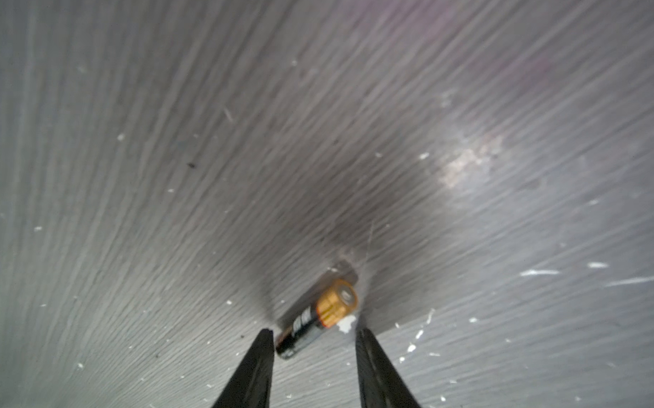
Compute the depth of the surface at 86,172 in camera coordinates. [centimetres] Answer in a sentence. The surface at 86,172 is at a depth of 8 cm.
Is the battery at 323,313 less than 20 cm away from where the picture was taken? Yes
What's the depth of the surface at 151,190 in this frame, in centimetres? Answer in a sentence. The depth of the surface at 151,190 is 8 cm.
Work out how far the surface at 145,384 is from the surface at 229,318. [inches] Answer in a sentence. The distance from the surface at 145,384 to the surface at 229,318 is 4 in.
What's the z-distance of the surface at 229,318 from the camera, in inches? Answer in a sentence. The surface at 229,318 sits 4 in from the camera.
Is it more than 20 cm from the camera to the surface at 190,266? No
